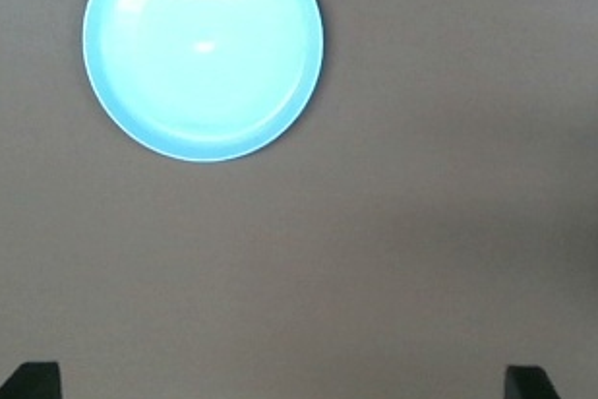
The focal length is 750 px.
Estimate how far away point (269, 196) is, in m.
0.612
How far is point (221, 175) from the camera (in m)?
0.610
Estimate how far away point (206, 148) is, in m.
0.596
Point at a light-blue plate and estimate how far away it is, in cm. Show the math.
Position in the image: (200, 24)
Endpoints: (84, 41), (322, 41)
Size in the image = 322 - 84 = 238 px
Physical size ≈ 18.6 cm
Distance = focal length · physical size / size in the image = 750 · 18.6 / 238 = 58.6 cm
